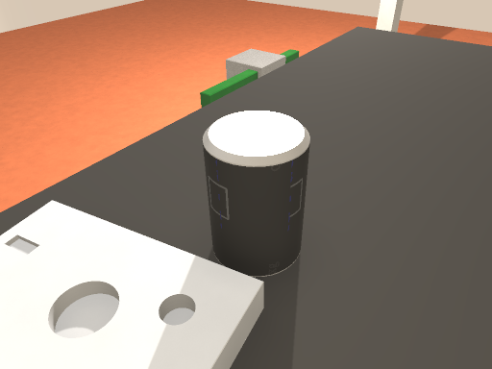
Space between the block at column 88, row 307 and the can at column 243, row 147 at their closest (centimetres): 1.7
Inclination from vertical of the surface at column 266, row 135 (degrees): 90
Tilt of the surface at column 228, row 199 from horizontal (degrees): 90
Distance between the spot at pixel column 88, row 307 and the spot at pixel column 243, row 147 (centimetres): 15.1
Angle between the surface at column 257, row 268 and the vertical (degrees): 0
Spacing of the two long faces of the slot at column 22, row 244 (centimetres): 1.1
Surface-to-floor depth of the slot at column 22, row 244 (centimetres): 0.4
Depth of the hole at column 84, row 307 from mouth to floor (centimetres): 1.4
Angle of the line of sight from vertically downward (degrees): 54
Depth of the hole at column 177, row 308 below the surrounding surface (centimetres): 1.5
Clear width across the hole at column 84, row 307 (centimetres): 4.3
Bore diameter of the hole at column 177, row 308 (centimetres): 2.3
